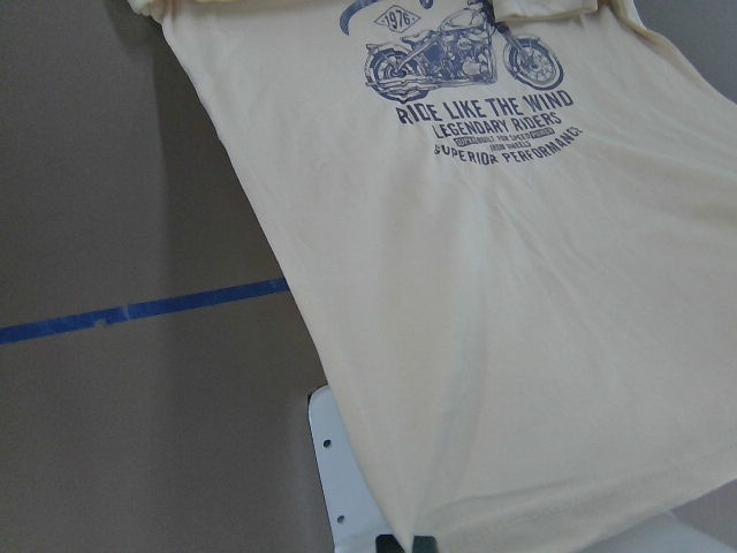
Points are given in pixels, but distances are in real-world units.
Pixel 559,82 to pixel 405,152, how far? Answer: 16.5 cm
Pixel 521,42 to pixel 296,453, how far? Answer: 36.5 cm
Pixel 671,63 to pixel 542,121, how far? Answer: 19.1 cm
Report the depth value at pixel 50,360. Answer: 32.6 cm
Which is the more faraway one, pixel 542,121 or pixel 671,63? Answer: Pixel 671,63
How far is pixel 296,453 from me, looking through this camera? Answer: 37.1 cm
